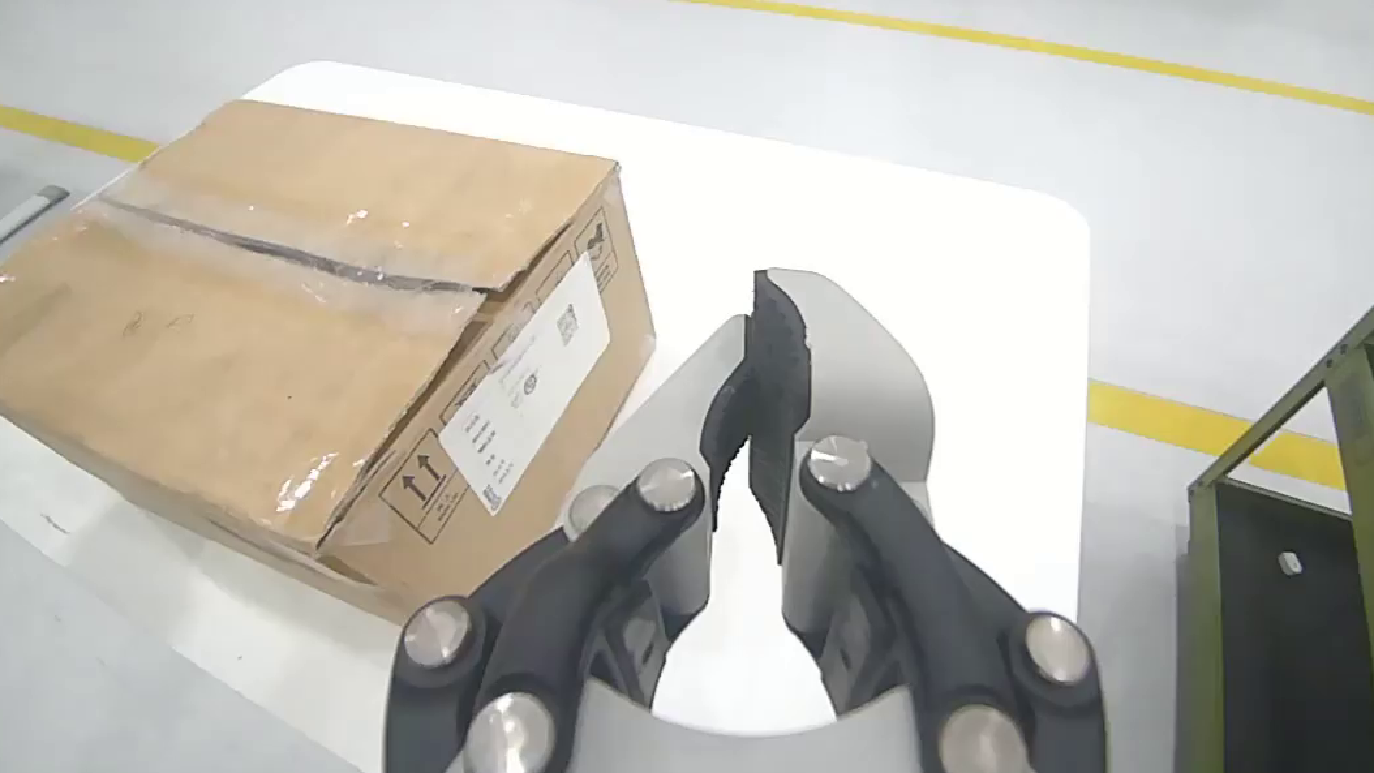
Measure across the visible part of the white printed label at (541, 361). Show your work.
True size ≈ 12.7 cm
Edge pixels: (465, 478), (595, 281)
Size in the image = √((595 - 465)² + (478 - 281)²) = 236 px
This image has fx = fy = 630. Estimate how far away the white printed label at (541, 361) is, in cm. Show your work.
Distance = focal length · true size / size in the image = 630 · 12.7 / 236 = 33.9 cm
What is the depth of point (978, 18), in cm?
221.3
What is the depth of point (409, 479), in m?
0.26
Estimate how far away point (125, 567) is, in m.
0.38
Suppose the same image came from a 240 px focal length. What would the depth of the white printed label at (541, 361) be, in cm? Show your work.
Distance = focal length · true size / size in the image = 240 · 12.7 / 236 = 12.9 cm
